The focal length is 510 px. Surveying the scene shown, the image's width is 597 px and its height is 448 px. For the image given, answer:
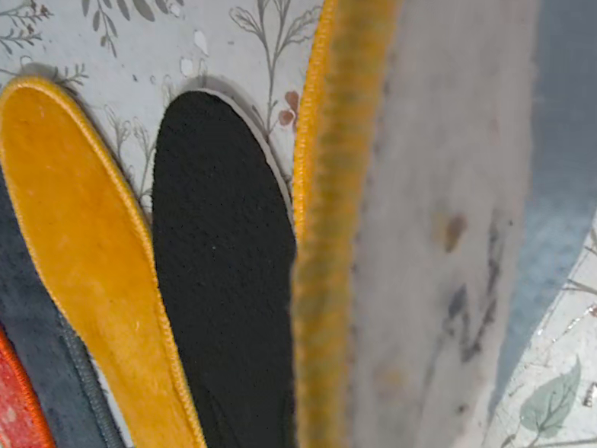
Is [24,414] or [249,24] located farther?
[24,414]

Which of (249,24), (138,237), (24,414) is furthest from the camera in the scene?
(24,414)

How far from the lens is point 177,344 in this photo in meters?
0.253

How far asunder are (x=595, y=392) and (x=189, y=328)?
17.3 cm

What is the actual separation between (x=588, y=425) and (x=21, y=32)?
0.939 ft

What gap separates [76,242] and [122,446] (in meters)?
0.130

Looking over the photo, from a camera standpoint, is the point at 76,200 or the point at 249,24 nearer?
the point at 249,24

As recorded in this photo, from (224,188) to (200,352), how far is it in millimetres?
78

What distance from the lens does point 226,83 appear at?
0.667 ft

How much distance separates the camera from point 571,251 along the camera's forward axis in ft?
0.450

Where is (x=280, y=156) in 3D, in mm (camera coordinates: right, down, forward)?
(-5, -23, 197)

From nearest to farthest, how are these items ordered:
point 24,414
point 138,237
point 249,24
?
point 249,24
point 138,237
point 24,414

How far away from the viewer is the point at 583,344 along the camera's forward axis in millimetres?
144

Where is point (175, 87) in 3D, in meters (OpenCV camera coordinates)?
(-0.046, -0.050, 0.219)

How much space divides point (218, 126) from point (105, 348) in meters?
0.144

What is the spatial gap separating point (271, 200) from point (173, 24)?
0.241 ft

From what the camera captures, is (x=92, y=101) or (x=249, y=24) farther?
(x=92, y=101)

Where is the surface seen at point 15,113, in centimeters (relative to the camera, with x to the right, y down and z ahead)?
(-12.9, -4.7, 27.2)

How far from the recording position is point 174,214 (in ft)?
0.758

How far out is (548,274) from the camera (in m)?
0.142

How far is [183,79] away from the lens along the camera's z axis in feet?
0.707

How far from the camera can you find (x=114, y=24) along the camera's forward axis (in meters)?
0.230

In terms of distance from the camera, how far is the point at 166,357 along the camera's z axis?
0.865 feet
